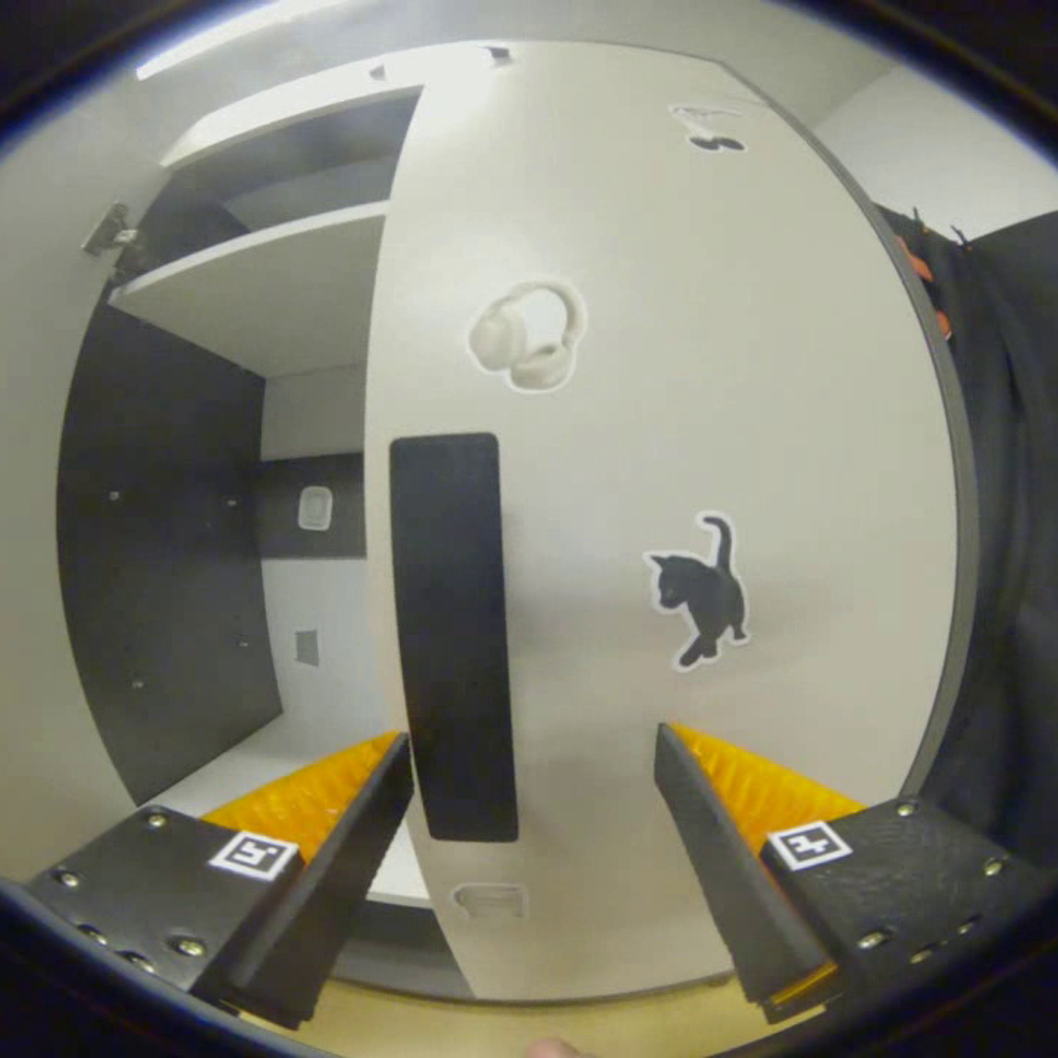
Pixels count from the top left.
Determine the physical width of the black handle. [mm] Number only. 32
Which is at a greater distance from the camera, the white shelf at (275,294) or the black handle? white shelf
